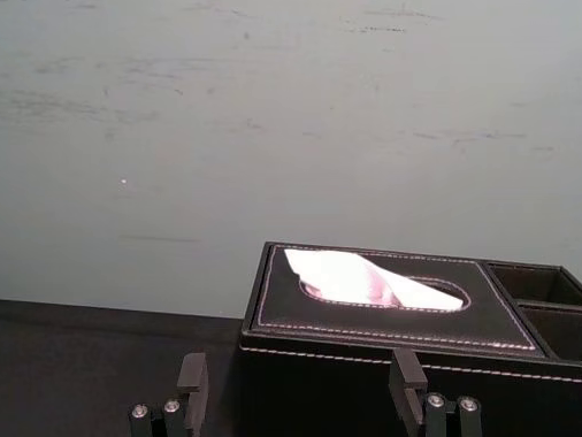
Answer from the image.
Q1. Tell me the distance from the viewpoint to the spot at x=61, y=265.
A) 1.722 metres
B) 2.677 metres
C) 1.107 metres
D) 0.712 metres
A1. D

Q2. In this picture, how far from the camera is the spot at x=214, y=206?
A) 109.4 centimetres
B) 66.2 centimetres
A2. B

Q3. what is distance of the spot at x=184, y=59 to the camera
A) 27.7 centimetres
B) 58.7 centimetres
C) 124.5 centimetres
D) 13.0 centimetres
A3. B

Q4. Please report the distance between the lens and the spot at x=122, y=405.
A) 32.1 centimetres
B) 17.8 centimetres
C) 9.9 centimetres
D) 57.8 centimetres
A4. A

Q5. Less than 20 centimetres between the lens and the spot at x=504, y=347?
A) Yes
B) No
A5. B

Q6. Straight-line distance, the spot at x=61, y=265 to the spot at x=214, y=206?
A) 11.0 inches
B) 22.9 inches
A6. A

